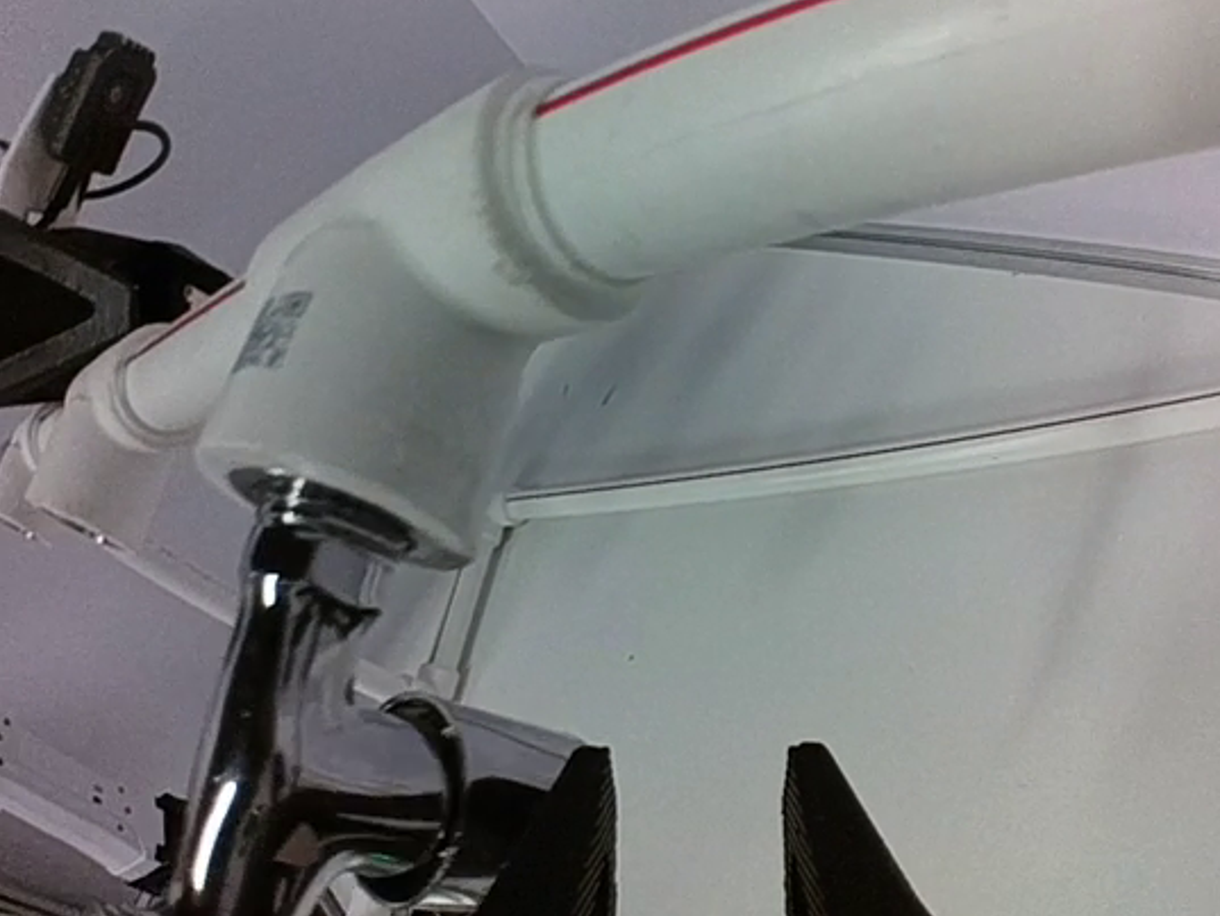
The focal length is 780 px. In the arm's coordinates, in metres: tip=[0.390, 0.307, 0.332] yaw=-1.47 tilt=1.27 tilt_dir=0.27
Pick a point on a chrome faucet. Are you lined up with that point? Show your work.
Chrome faucet: pixel (382, 803)
Spot straight below the gripper: (1043, 890)
Gap right in the picture ≈ -0.044 m
Gap up in the picture ≈ -0.007 m (measured in the arm's xy plane; from this camera angle, the point appears above the landing spot)
Picture right, in the arm's axes = (cos(yaw), sin(yaw)) = (cos(-1.47), sin(-1.47)) = (0.101, -0.995)
Picture up, in the arm's axes = (-sin(yaw), cos(yaw)) = (0.995, 0.101)
Move = gap right · picture right + gap up · picture up = -0.044 · (0.101, -0.995) + (-0.007) · (0.995, 0.101) = (-0.011, 0.043) m
Target = tip + move = (0.390, 0.307) + (-0.011, 0.043) = (0.379, 0.350) m
Length of the move = √((-0.011)² + 0.043²) = 0.044 m
Lined up (within 0.02 m)? 0.044 ≥ 0.02, so no
